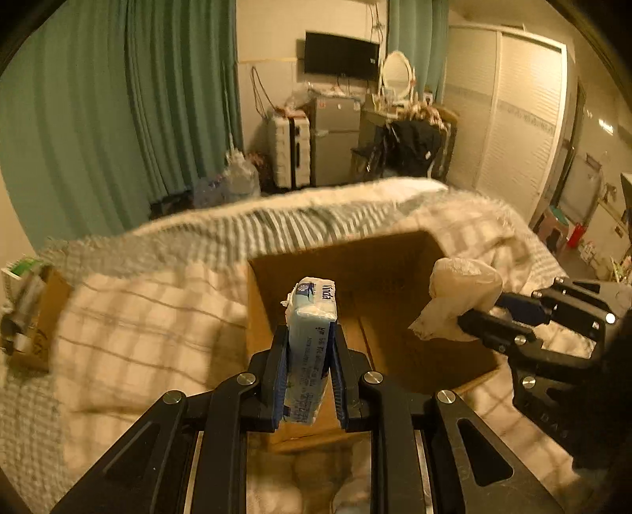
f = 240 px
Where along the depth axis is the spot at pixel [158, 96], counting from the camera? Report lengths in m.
Close to 1.350m.
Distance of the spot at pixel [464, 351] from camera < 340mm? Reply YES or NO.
YES
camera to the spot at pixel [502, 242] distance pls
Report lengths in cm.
Its depth is about 31.3cm.
